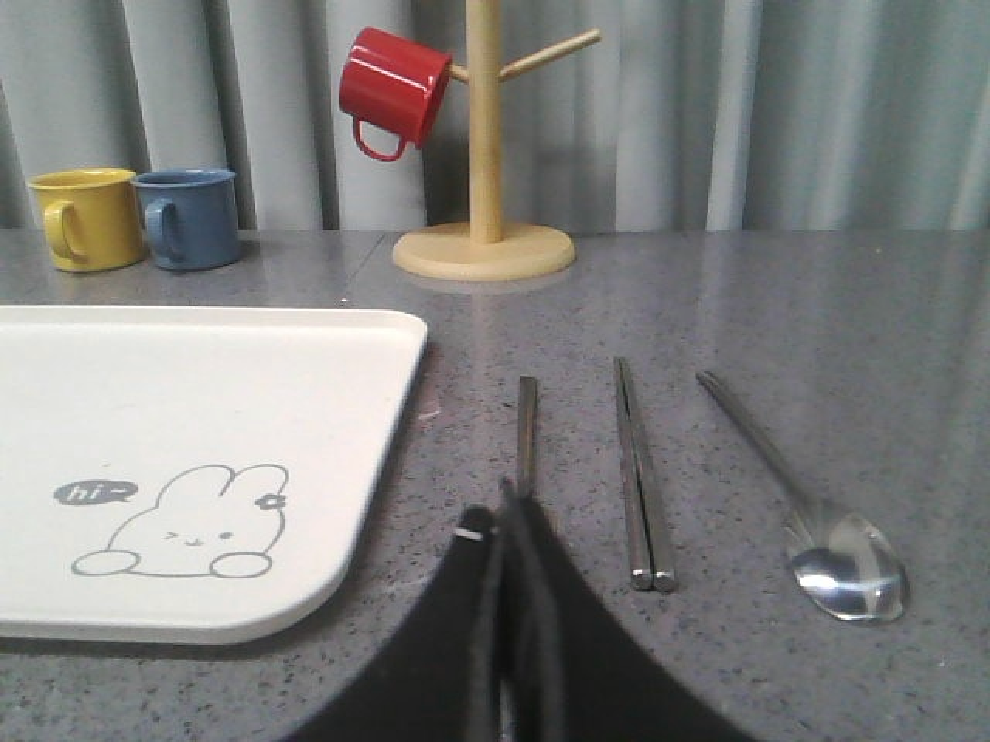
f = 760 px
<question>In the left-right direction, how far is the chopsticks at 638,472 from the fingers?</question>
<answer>Right 5.6 cm.</answer>
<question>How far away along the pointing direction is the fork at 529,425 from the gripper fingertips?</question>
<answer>21.6 cm.</answer>
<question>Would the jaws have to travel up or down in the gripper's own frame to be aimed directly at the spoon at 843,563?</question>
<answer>Down.</answer>
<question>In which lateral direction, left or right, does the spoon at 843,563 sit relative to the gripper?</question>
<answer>Right.</answer>
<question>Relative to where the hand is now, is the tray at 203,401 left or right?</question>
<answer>Left.</answer>
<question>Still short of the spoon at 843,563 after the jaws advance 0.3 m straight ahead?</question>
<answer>No.</answer>
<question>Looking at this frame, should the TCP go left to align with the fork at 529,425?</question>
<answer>No.</answer>
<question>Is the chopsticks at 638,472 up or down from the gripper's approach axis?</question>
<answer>Down.</answer>
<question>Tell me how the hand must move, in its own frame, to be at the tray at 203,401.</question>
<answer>Left 14.5 cm, then down 8.3 cm, then forward 24.4 cm.</answer>
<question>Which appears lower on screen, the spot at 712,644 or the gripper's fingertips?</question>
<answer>The spot at 712,644.</answer>
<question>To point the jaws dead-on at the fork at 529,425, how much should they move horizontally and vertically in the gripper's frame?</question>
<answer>Right 1.3 cm, then down 8.2 cm.</answer>
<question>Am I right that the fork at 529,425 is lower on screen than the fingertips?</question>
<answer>No.</answer>
